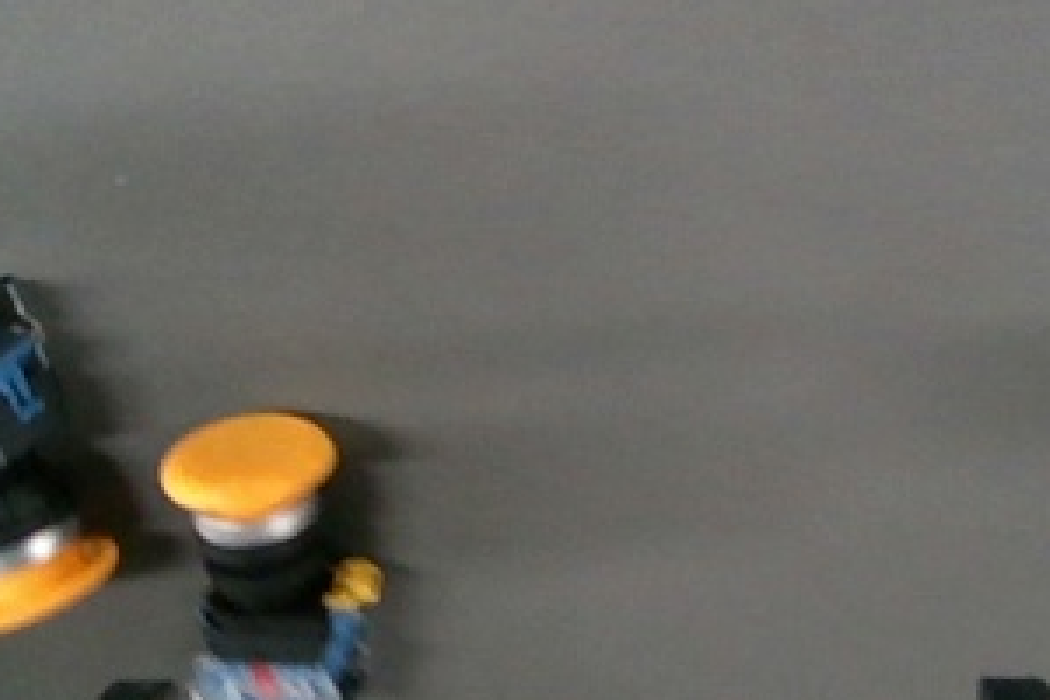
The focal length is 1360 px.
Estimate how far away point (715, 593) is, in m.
0.34
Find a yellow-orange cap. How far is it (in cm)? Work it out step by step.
Pixel: (250, 463)
Opposite edges: (159, 481), (338, 451)
Apparent size = √((338 - 159)² + (481 - 451)²) = 181 px
Physical size ≈ 4.1 cm
Distance = focal length · physical size / apparent size = 1360 · 4.1 / 181 = 30.8 cm
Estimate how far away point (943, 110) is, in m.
0.30
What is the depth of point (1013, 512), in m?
0.33
